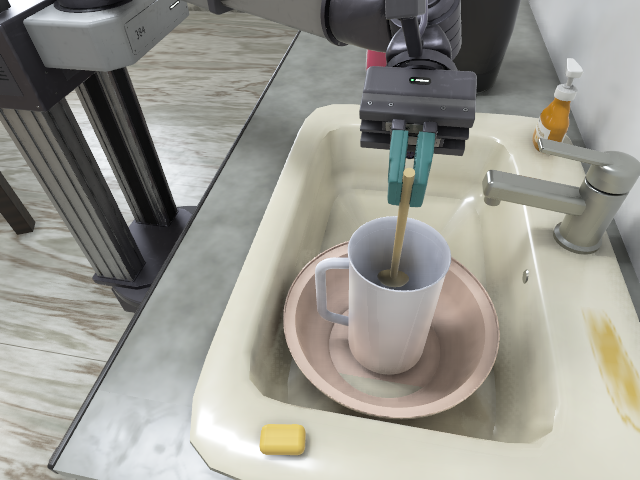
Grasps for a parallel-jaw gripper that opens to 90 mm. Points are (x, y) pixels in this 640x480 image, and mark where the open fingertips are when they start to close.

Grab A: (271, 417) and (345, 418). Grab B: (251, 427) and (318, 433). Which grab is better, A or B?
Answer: B

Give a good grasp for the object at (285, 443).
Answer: [[281, 468], [284, 418]]

